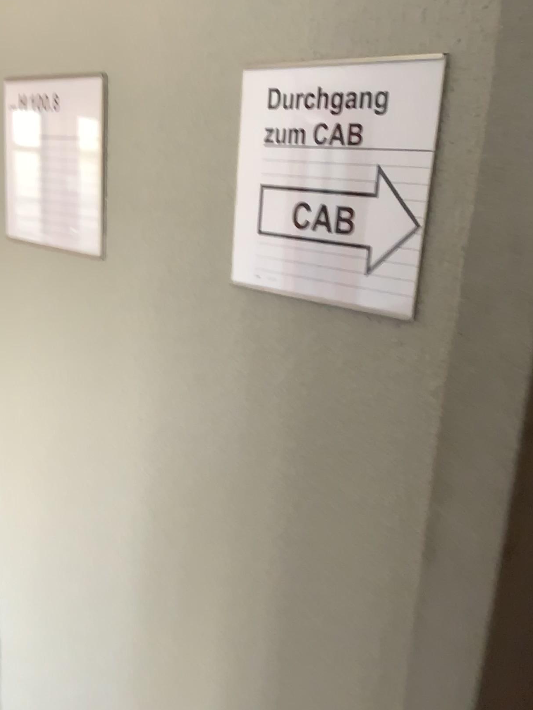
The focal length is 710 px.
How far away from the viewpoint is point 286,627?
0.76 m

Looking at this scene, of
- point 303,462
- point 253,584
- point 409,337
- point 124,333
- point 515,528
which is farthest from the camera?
point 124,333

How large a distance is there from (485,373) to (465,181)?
152 millimetres

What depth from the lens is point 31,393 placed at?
3.36 ft

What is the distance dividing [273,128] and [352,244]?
140 mm

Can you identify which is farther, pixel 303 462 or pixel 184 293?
pixel 184 293

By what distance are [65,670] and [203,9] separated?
3.06 ft

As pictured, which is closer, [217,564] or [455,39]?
[455,39]

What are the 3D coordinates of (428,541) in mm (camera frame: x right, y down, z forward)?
(136, 156, 593)

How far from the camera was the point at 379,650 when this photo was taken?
0.68 m

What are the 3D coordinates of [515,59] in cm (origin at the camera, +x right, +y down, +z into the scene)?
(17, -20, 49)

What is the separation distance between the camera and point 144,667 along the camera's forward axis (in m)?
0.94

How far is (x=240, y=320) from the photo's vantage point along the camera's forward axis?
74 centimetres

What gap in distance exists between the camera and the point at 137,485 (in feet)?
2.93

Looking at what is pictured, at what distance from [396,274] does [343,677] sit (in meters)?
0.41

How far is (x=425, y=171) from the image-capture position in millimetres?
578

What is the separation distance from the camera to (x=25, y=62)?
929 mm

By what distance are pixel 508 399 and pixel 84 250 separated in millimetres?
573

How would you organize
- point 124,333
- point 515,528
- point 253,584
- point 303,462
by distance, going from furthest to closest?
point 124,333, point 253,584, point 303,462, point 515,528

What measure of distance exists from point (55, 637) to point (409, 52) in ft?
3.12

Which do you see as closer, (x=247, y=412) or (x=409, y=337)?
(x=409, y=337)

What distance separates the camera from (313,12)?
63 centimetres

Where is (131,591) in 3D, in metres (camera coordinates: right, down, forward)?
(-0.18, 0.31, 0.94)
